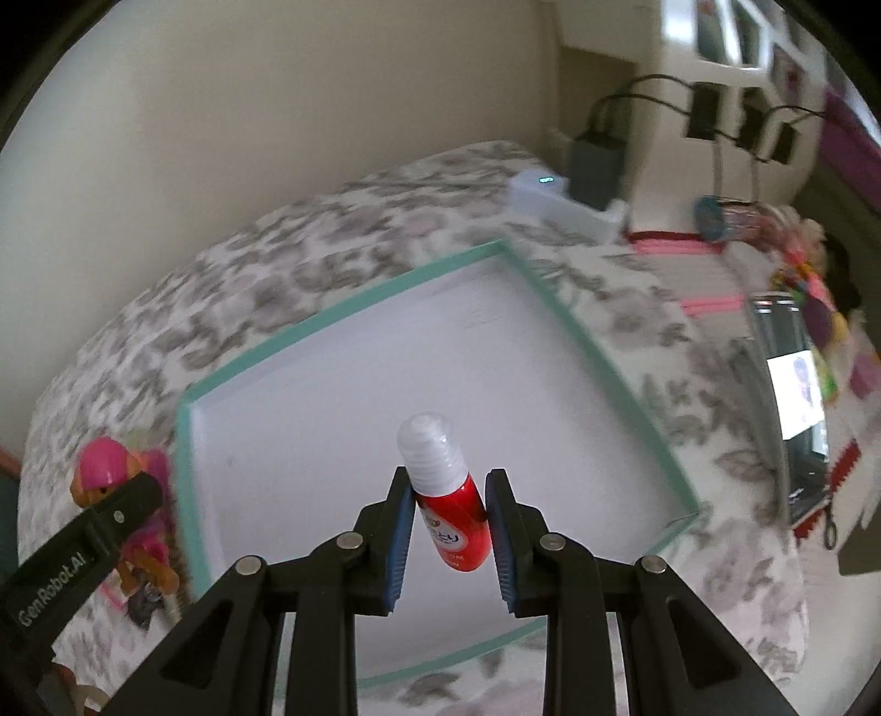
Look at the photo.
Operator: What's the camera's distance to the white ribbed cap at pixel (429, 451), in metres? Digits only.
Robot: 0.10
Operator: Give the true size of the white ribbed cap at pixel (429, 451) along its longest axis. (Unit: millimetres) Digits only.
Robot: 26
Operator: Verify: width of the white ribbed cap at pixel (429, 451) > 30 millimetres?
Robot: no
